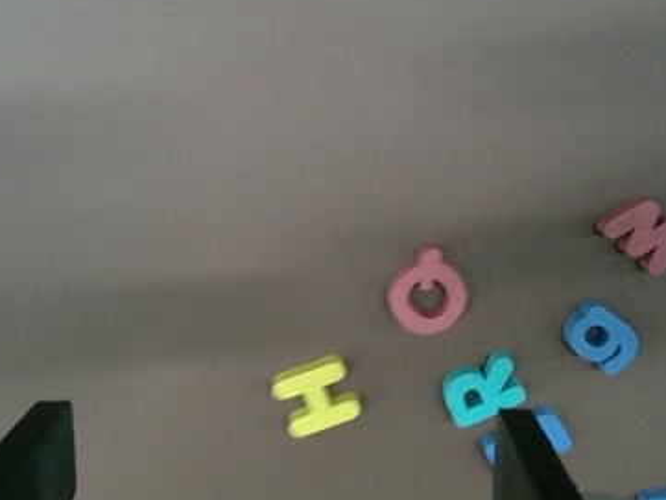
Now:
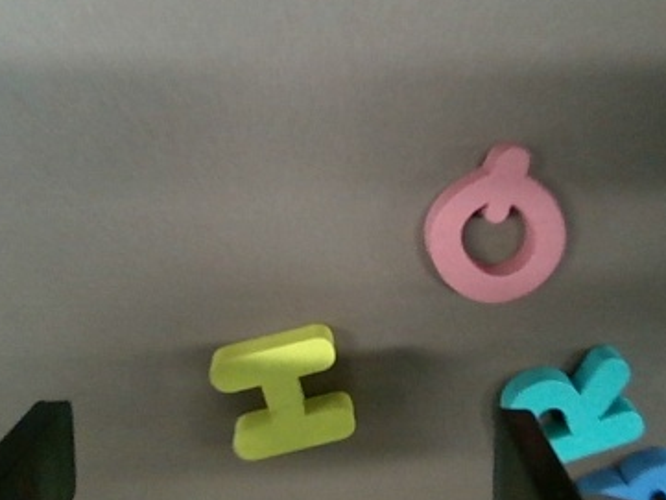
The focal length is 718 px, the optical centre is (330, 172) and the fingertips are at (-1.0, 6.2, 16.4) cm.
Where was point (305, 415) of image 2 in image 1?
[330, 408]
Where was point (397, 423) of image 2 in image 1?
[383, 408]
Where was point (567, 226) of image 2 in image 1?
[467, 287]
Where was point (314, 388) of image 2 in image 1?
[334, 391]
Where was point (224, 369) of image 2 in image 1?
[280, 386]
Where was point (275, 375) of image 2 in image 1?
[310, 386]
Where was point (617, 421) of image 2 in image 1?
[509, 393]
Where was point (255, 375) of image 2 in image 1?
[298, 387]
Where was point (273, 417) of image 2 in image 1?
[311, 411]
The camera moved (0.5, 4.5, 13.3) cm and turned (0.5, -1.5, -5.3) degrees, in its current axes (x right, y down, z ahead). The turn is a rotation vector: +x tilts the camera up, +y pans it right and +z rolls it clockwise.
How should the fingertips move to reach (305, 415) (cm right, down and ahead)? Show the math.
Match in image 1: (330, 408)
Lens distortion: small, but the parallax is too slight for a reliable depth
Estimated depth ≈ 18.0 cm
Right of the camera = (x − centre x) × depth / focal length = (305 − 330) × 18.0 / 718 = -0.6 cm
Down from the camera = (y − centre y) × depth / focal length = (415 − 172) × 18.0 / 718 = 6.1 cm
From the fingertips = (right, down, depth) − fingertips = (-0.6, 6.1, 18.0) − (-1.0, 6.2, 16.4) = (0.4, -0.1, 1.6) cm
Between the fingers? no
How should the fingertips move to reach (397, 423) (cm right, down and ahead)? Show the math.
Match in image 1: (383, 408)
Lens distortion: small
Corrected for the turn = (383, 408) rotated by (-0.5, 1.5, 5.3) degrees = (380, 420)
Disparity in x = 380 − 397 = -17 px
Pixels from centre = 380 − 330 = 50 px
Depth = (focal length × move right − pixels from centre × move ahead) / disparity = (718 × 0.5 − 50 × 13.3) / (-17) = (359 − 665) / (-17) = -306 / (-17) = 18.0 cm
Right of the camera = (x − centre x) × depth / focal length = (397 − 330) × 18.0 / 718 = 1.7 cm
Down from the camera = (y − centre y) × depth / focal length = (423 − 172) × 18.0 / 718 = 6.3 cm
From the fingertips = (right, down, depth) − fingertips = (1.7, 6.3, 18.0) − (-1.0, 6.2, 16.4) = (2.7, 0.1, 1.6) cm
Between the fingers? no
